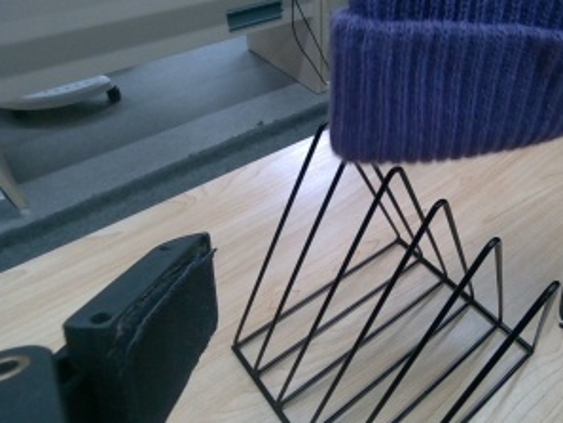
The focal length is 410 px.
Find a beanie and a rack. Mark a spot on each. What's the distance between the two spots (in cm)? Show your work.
Beanie: at (450, 84), depth ≈ 15.8 cm
Rack: at (376, 351), depth ≈ 33.8 cm
Gap across the image ≈ 15.8 cm
Depth gap = 33.8 - 15.8 = 18.0 cm
Distance = sqrt(gap across the image^2 + depth gap^2) = sqrt(15.8^2 + 18.0^2) = 24.0 cm
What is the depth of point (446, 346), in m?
0.343
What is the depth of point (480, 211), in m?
0.455
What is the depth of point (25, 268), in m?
0.383
